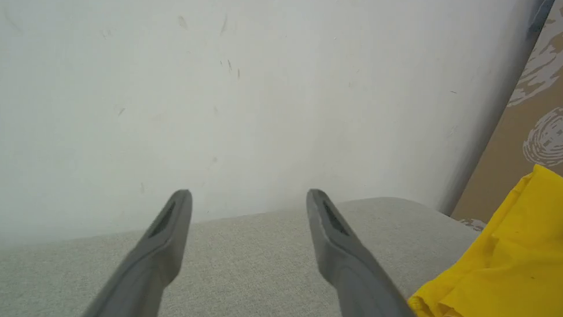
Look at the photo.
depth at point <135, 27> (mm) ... 356
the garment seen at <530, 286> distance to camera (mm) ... 265
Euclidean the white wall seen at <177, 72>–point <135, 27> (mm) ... 80
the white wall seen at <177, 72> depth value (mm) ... 411
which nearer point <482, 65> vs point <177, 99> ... point <177, 99>
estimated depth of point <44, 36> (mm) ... 308
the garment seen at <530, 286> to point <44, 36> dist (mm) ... 567
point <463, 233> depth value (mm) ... 488
